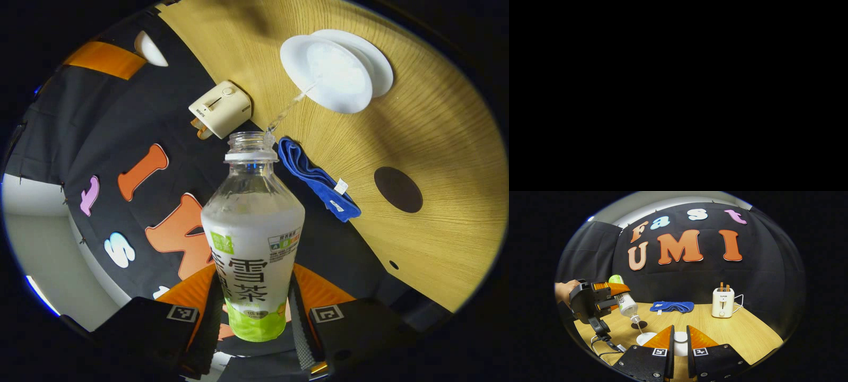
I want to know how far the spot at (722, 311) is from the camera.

37.6cm

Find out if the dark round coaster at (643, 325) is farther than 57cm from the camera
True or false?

False

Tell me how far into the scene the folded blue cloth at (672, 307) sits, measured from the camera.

57.9cm

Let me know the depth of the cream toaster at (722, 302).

37.5cm

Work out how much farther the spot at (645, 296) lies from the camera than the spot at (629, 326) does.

41.4cm

